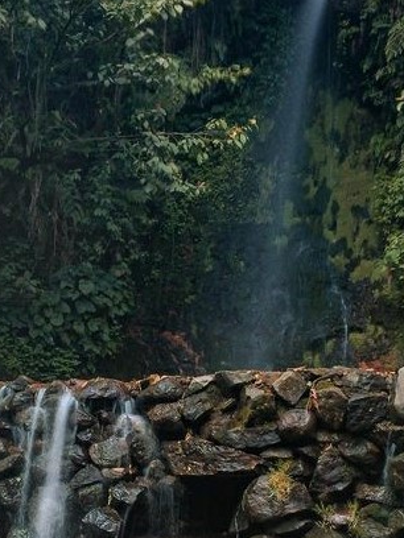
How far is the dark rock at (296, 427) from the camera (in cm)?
671.9
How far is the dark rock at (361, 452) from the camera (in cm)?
657.8
